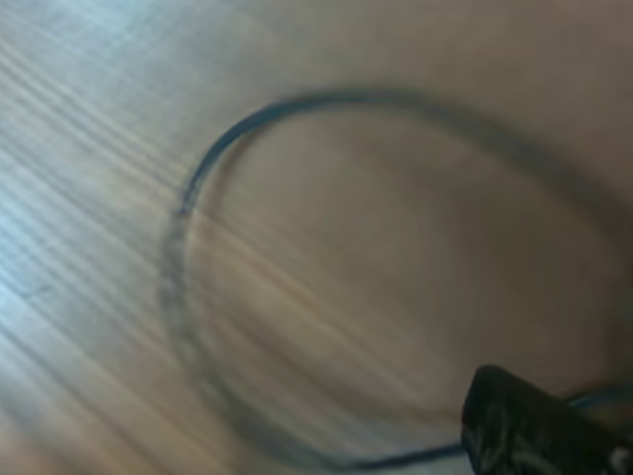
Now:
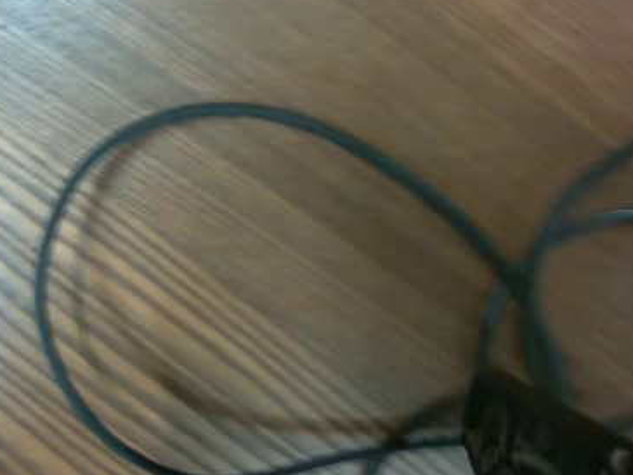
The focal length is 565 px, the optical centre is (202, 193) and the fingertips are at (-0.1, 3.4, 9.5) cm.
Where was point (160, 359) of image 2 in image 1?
[292, 346]
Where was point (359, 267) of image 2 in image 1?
[489, 249]
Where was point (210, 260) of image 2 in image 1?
[338, 244]
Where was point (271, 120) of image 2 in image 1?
[392, 106]
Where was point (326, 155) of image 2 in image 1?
[452, 137]
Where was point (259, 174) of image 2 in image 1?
[382, 157]
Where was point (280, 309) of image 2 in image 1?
[411, 292]
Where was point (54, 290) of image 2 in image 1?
[187, 278]
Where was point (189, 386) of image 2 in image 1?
[322, 373]
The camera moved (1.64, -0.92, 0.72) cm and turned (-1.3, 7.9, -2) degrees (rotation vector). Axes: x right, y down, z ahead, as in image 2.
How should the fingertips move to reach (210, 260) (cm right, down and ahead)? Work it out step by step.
Same point in image 1: (338, 244)
Lens distortion: small
With the camera's turn undone = (338, 244) rotated by (1.3, -7.9, 2) degrees = (256, 233)
Shift in x = 256 - 210 = 46 px
Pixels from centre = 256 - 202 = 54 px
Depth = (focal length * move right - pixels from centre * move ahead) / shift = (565 * 1.64 - 54 * 0.72) / 46 = (926.6 - 38.88) / 46 = 887.72 / 46 = 19.3 cm
Right of the camera = (x - centre x) * depth / focal length = (210 - 202) * 19.3 / 565 = 0.3 cm
Down from the camera = (y - centre y) * depth / focal length = (260 - 193) * 19.3 / 565 = 2.3 cm
From the fingertips = (right, down, depth) - fingertips = (0.3, 2.3, 19.3) - (-0.1, 3.4, 9.5) = (0.4, -1.1, 9.8) cm
Between the fingers? no
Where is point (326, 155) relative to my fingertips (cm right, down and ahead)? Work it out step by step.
Same point in image 1: (452, 137)
Lens distortion: small
With the camera's turn undone = (452, 137) rotated by (1.3, -7.9, 2) degrees = (366, 134)
Shift in x = 366 - 326 = 40 px
Pixels from centre = 366 - 202 = 164 px
Depth = (focal length * move right - pixels from centre * move ahead) / shift = (565 * 1.64 - 164 * 0.72) / 40 = (926.6 - 118.08) / 40 = 808.52 / 40 = 20.2 cm
Right of the camera = (x - centre x) * depth / focal length = (326 - 202) * 20.2 / 565 = 4.4 cm
Down from the camera = (y - centre y) * depth / focal length = (155 - 193) * 20.2 / 565 = -1.4 cm
From the fingertips = (right, down, depth) - fingertips = (4.4, -1.4, 20.2) - (-0.1, 3.4, 9.5) = (4.5, -4.8, 10.7) cm
Between the fingers? no
